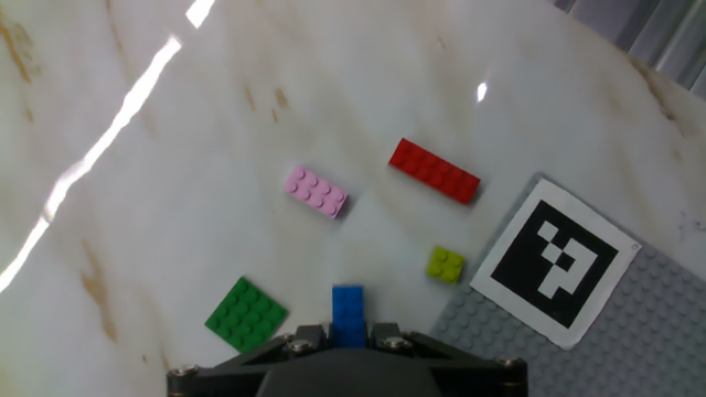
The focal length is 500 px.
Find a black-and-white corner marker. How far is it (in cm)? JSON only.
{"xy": [559, 257], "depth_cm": 27.1}
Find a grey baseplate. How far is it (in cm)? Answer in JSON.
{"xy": [638, 354], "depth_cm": 27.1}
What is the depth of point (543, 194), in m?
0.27
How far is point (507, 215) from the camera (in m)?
0.28
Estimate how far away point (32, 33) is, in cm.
27.6
